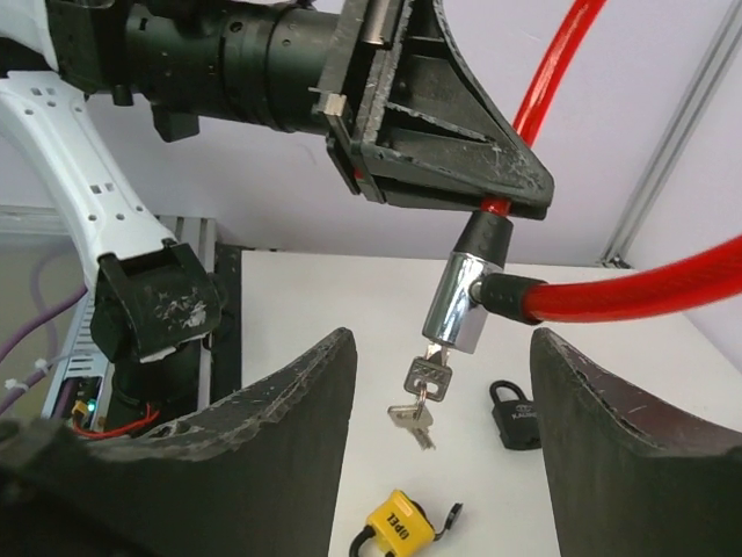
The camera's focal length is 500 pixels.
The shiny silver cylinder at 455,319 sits 51mm from the gripper's fingertips.
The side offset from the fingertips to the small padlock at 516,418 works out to 76mm right.
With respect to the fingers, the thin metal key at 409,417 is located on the left.
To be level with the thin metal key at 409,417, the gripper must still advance 15mm.
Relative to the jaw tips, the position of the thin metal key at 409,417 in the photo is lower.
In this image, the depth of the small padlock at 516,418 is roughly 518mm.
